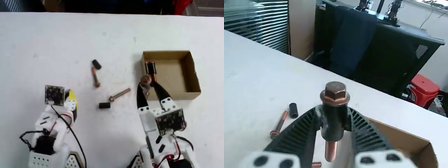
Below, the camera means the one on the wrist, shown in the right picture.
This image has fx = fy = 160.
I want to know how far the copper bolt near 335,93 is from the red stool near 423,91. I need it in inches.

Close to 58.7 in.

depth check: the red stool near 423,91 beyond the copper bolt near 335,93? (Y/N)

Y.

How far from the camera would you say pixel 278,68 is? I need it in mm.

512 mm, roughly.

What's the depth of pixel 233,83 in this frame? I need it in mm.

408 mm or so.

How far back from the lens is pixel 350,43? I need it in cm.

Around 66.9 cm.

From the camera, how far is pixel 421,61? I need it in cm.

I'd estimate 70.8 cm.

